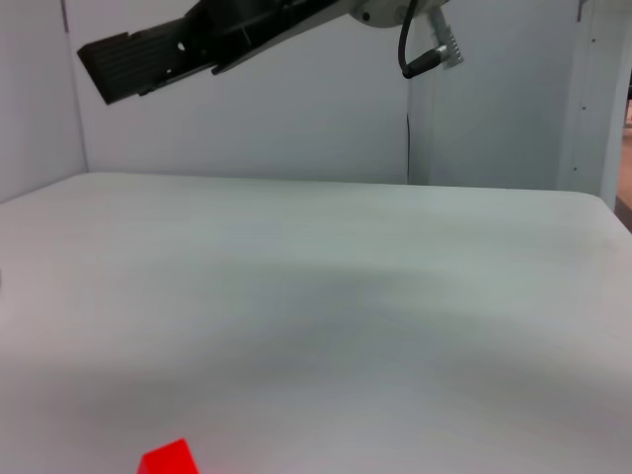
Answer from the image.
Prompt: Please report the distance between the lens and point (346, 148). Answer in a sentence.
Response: It's roughly 70.8 cm from the lens.

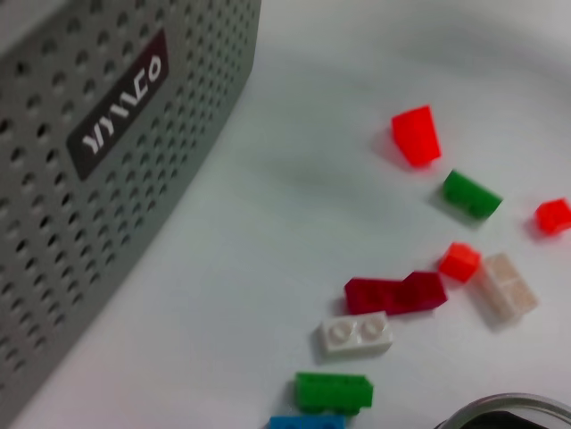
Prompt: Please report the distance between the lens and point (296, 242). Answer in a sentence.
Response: It's roughly 29.0 cm from the lens.

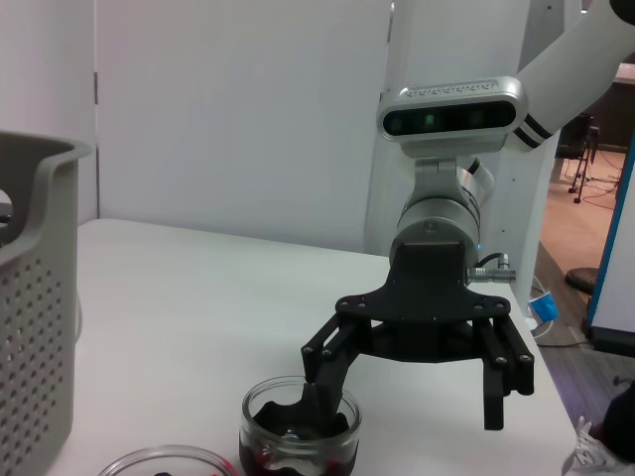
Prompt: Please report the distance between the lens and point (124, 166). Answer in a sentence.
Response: It's roughly 88.9 cm from the lens.

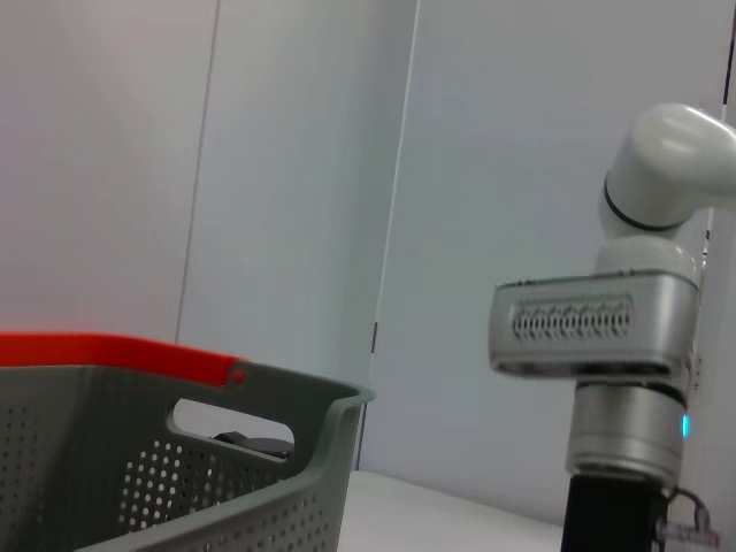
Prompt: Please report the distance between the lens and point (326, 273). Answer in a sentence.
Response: It's roughly 85.4 cm from the lens.

